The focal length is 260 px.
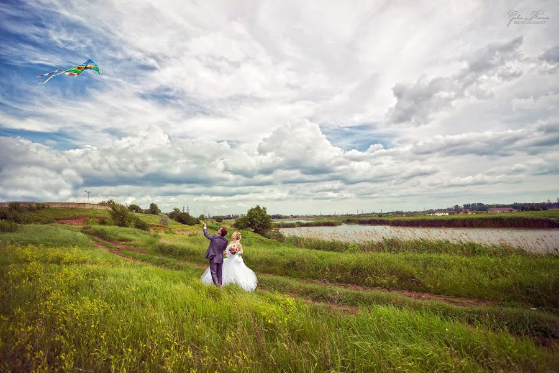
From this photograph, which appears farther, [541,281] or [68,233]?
[68,233]

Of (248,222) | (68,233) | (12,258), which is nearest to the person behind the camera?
(12,258)

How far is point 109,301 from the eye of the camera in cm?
542

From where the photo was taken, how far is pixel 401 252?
15000 millimetres

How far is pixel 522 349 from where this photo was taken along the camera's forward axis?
3209mm

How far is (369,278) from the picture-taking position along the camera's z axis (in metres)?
10.8

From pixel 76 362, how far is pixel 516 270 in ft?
42.3

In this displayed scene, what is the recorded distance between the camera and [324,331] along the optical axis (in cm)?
405

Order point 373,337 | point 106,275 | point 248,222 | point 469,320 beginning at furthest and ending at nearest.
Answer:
point 248,222
point 106,275
point 469,320
point 373,337

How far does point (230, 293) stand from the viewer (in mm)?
6988

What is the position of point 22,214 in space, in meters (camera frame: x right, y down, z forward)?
(-38.70, 4.15, 38.75)

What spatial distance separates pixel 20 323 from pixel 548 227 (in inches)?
1948

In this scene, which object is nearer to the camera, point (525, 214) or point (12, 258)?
point (12, 258)

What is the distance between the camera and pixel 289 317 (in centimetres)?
441

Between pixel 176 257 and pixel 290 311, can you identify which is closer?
pixel 290 311

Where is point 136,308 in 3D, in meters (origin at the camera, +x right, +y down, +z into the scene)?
(-2.71, 2.30, 4.89)

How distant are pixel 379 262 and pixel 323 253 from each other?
13.5 ft

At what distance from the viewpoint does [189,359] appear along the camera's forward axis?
3.47 m

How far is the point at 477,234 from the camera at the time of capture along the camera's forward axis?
2478 cm

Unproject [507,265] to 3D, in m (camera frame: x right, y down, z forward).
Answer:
(8.88, 3.08, 10.02)

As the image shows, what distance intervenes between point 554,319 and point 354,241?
44.5 feet

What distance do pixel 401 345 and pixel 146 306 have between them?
472 cm

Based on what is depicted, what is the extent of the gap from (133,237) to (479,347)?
98.2 ft
